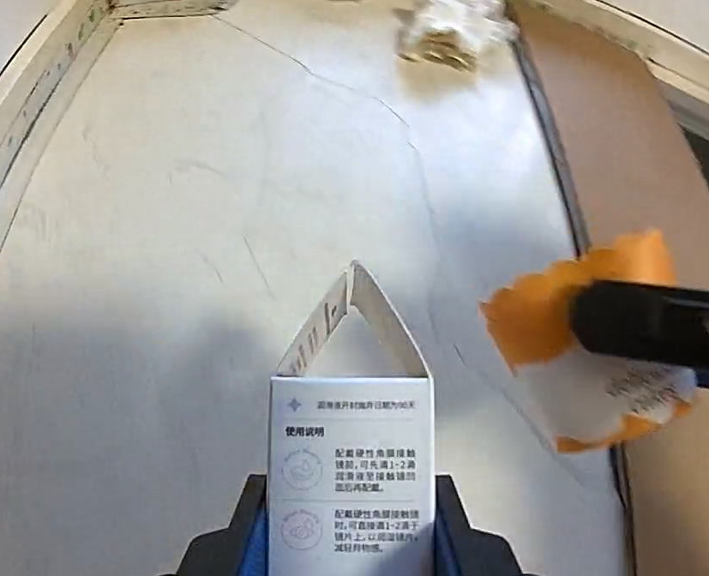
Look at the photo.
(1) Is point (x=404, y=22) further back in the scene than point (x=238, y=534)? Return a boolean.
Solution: True
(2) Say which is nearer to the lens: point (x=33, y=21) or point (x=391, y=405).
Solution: Point (x=391, y=405).
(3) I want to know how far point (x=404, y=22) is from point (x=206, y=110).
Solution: Roughly 20 centimeters.
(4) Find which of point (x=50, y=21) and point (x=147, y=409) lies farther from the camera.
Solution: Point (x=50, y=21).
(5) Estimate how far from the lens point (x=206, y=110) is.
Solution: Roughly 32 centimeters.
